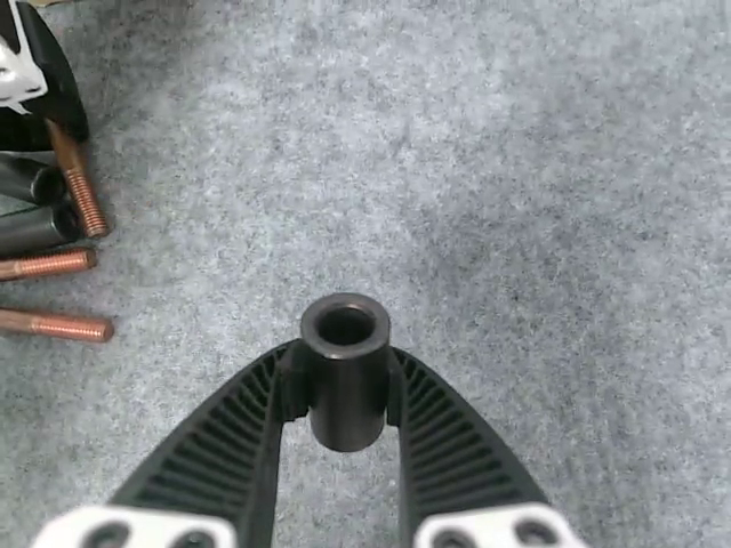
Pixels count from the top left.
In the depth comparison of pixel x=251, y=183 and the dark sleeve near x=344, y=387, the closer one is the dark sleeve near x=344, y=387.
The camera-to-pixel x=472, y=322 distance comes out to 20.8 centimetres.
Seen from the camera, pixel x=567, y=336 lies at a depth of 20.5 centimetres.
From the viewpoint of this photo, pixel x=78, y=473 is 21.0 centimetres away.
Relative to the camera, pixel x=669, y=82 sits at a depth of 21.7 centimetres.
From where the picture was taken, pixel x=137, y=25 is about 23.9 centimetres away.
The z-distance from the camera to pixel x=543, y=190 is 21.4 centimetres.
